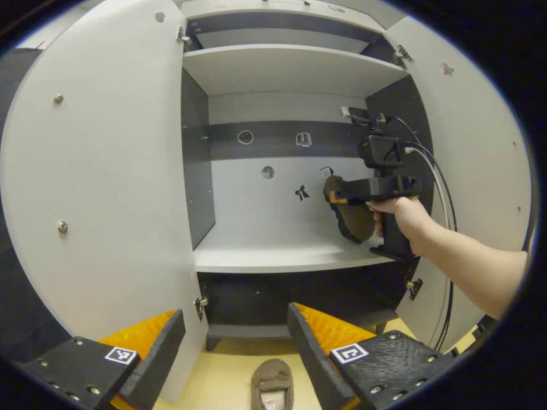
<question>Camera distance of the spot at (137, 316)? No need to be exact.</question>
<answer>14 cm</answer>
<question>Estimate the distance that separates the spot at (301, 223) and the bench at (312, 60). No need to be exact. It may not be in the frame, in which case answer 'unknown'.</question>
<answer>unknown</answer>
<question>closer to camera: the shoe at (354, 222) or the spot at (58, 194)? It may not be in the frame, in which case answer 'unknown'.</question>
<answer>the spot at (58, 194)</answer>
